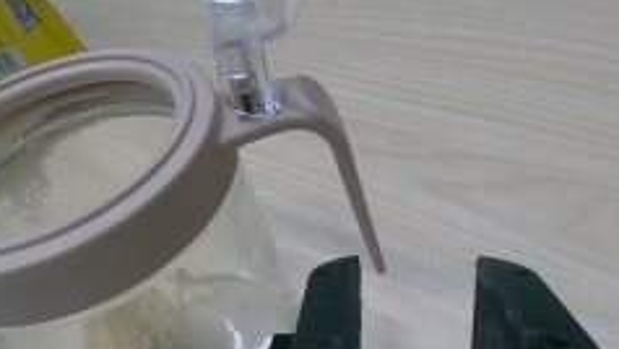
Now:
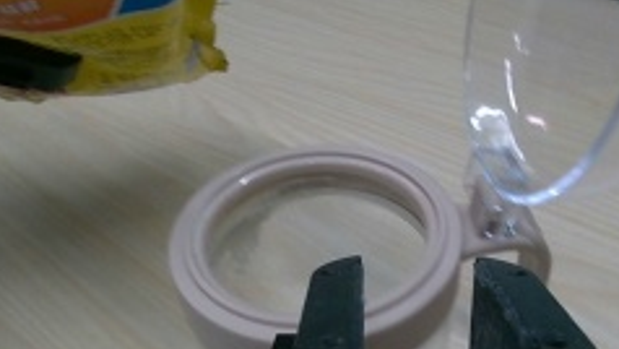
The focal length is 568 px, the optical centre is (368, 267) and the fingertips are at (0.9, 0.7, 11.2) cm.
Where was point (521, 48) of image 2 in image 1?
out of view
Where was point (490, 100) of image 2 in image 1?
out of view
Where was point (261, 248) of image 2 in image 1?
[55, 188]
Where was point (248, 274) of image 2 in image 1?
[44, 220]
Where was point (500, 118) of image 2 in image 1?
out of view
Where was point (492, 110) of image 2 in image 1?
out of view
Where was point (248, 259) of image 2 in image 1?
[39, 203]
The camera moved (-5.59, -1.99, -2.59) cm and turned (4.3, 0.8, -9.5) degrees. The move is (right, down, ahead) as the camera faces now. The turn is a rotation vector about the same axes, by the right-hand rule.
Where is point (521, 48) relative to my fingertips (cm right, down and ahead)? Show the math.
Match in image 1: out of view, so can't triangulate
Depth ≈ 15.4 cm
Right of the camera = (x − centre x) × depth ÷ focal length = (521 − 368) × 15.4 ÷ 568 = 4.1 cm
Down from the camera = (y − centre y) × depth ÷ focal length = (48 − 267) × 15.4 ÷ 568 = -5.9 cm
From the fingertips = (right, down, depth) − fingertips = (4.1, -5.9, 15.4) − (0.9, 0.7, 11.2) = (3.2, -6.6, 4.2) cm
Between the fingers? no
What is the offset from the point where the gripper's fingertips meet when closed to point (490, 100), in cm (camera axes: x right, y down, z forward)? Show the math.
Match in image 1: out of view, so can't triangulate
Depth ≈ 15.7 cm
Right of the camera = (x − centre x) × depth ÷ focal length = (490 − 368) × 15.7 ÷ 568 = 3.4 cm
Down from the camera = (y − centre y) × depth ÷ focal length = (100 − 267) × 15.7 ÷ 568 = -4.6 cm
From the fingertips = (right, down, depth) − fingertips = (3.4, -4.6, 15.7) − (0.9, 0.7, 11.2) = (2.5, -5.3, 4.5) cm
Between the fingers? no
